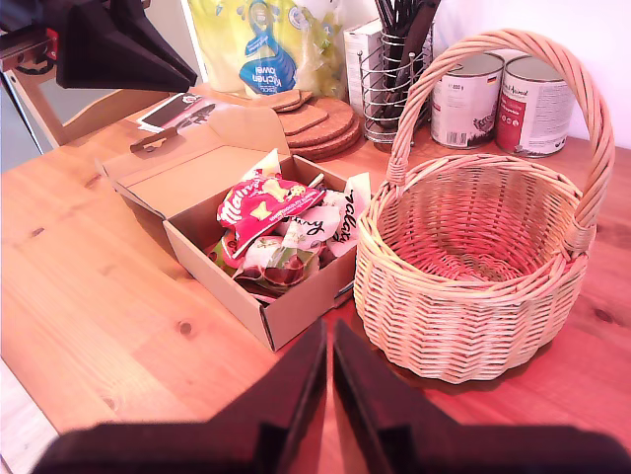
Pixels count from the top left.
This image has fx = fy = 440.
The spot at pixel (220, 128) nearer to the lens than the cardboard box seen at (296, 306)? Nope.
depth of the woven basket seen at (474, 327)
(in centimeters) 33.1 centimetres from the camera.
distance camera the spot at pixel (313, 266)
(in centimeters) The camera is 46.5 centimetres from the spot at pixel (313, 266).
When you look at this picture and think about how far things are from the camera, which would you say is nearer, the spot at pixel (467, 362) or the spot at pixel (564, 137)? Pretty sure it's the spot at pixel (467, 362).
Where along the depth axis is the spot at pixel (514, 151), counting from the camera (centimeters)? 66.7 centimetres or so.
